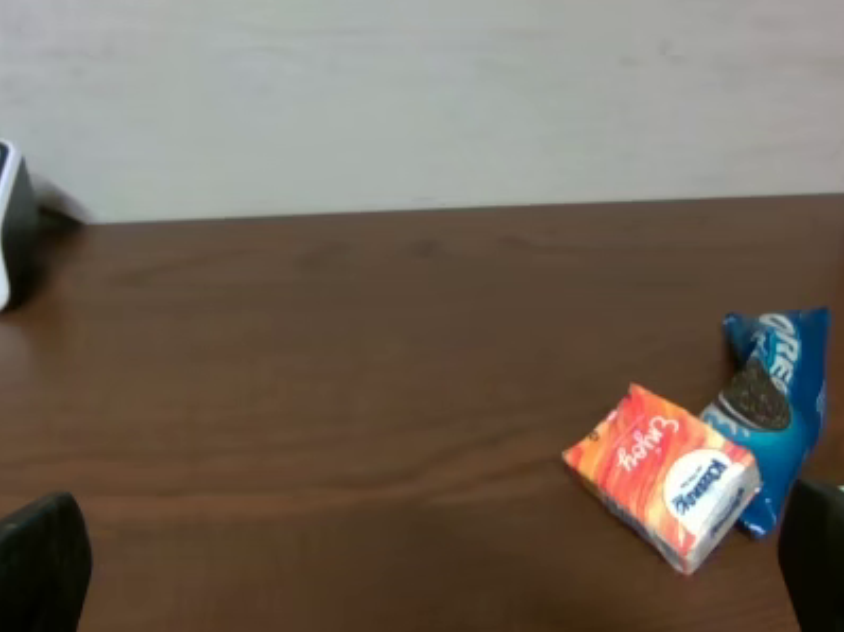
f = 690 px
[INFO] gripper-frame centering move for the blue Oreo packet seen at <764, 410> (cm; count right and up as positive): [16.5, -11.7]
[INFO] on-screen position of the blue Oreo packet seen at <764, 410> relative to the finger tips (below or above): above
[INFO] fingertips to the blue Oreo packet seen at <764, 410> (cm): 29.2
